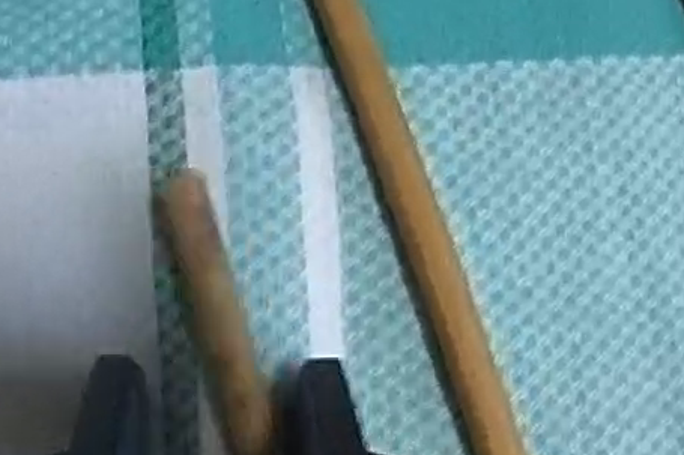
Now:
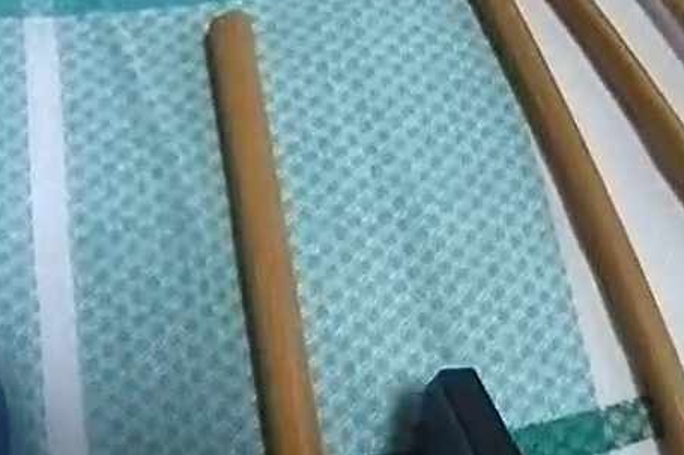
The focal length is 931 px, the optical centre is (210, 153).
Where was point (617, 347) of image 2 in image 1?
out of view
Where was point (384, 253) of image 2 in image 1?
[636, 341]
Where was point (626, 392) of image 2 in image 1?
out of view
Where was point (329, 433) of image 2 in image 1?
out of view
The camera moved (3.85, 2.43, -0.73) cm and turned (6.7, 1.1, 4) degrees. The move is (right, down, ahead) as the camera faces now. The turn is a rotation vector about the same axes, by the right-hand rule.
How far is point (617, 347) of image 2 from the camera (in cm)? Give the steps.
Same point in image 1: out of view, so can't triangulate
Depth ≈ 12.4 cm
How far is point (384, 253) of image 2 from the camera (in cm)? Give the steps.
Same point in image 1: (636, 341)
Lens distortion: too large to triangulate
Depth ≈ 13.0 cm
